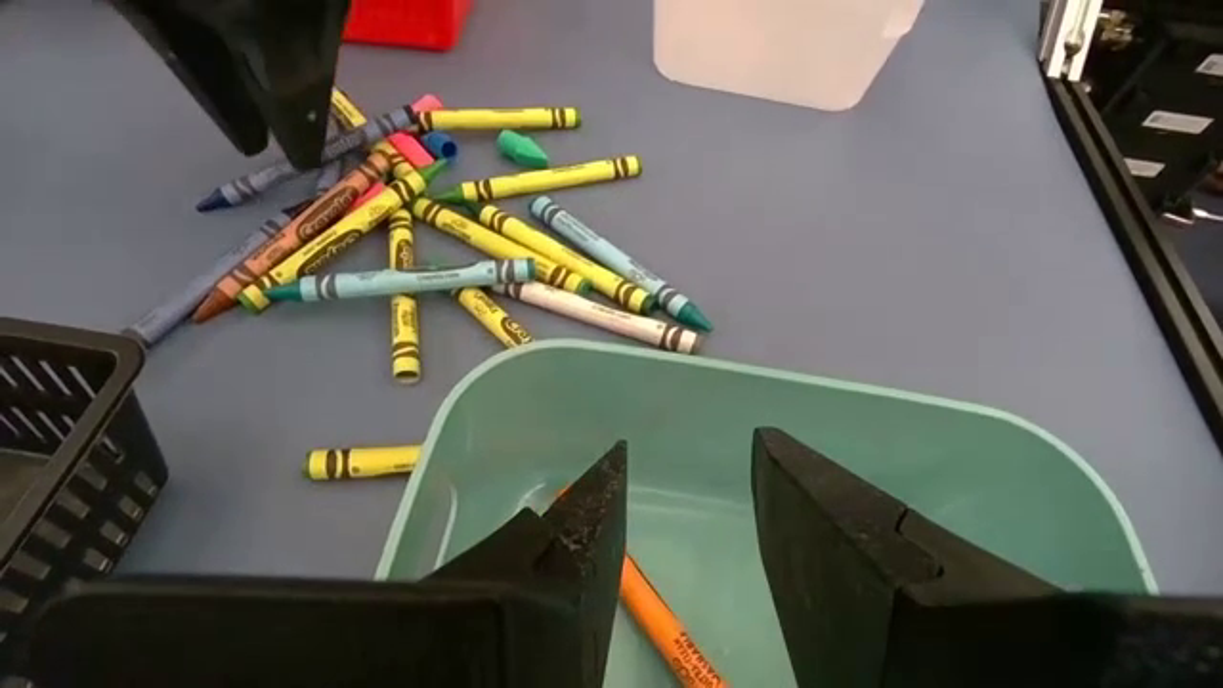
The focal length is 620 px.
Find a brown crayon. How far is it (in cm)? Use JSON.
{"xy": [333, 203], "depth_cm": 23.2}
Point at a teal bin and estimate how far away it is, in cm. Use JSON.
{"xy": [562, 398], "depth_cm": 15.9}
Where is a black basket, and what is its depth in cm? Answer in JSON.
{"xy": [83, 465], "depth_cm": 13.6}
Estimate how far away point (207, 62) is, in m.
0.215
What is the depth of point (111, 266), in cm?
22.4
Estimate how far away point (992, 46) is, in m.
0.378
